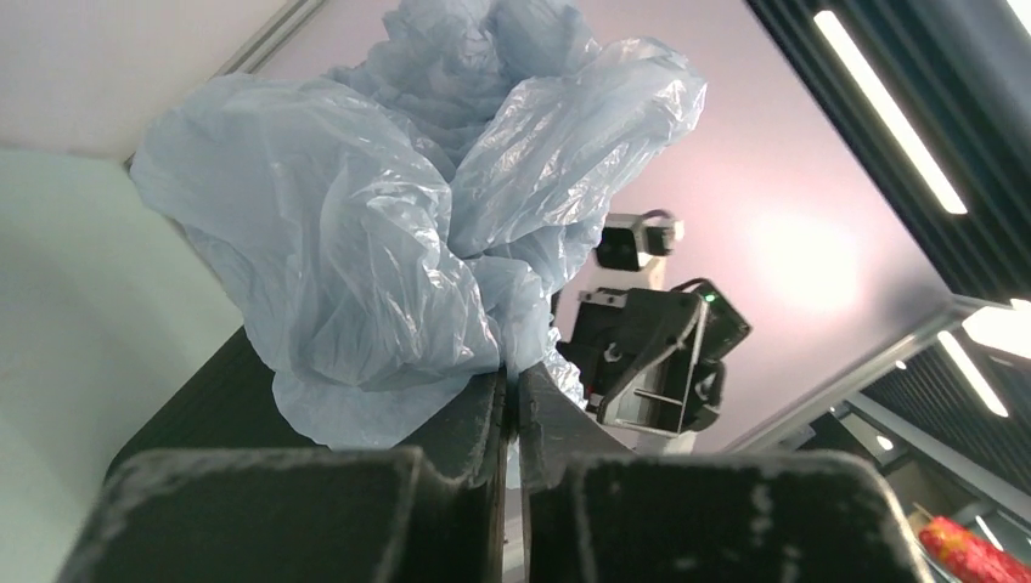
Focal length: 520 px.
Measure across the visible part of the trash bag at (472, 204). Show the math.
True size: about 13.1 cm
Edge pixels: (236, 303), (700, 109)
Size in pixels = sqrt((700 - 236)^2 + (303 - 109)^2) = 503 px
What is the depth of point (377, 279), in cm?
11.5
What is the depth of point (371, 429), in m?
0.14
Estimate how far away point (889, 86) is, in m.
2.21
